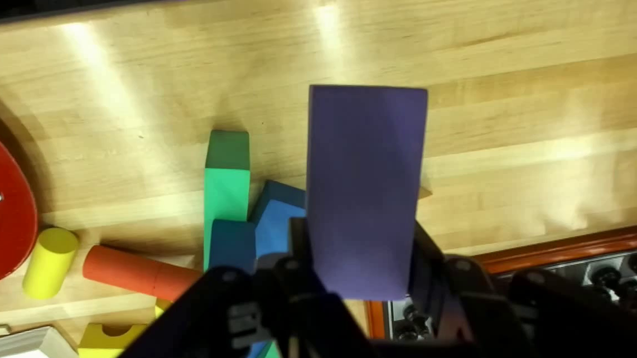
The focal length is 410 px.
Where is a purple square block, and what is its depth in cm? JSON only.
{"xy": [366, 168], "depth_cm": 13.6}
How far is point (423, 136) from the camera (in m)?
0.13
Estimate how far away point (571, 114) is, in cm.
40.4
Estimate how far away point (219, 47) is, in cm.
34.7
